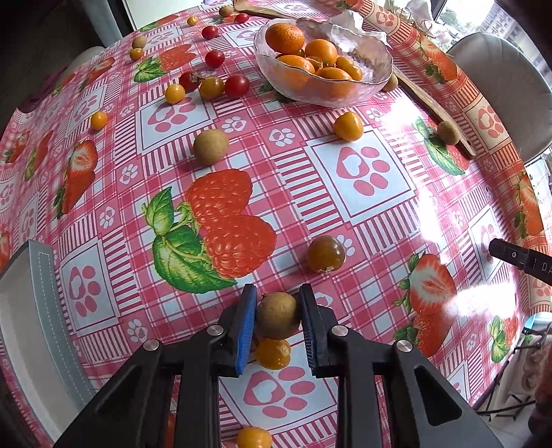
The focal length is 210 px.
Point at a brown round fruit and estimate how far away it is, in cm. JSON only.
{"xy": [326, 252], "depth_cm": 11.7}
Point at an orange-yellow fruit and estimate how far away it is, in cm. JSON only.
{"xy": [290, 59], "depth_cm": 13.1}
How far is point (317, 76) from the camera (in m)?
0.111
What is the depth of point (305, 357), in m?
0.122
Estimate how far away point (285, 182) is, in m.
0.144
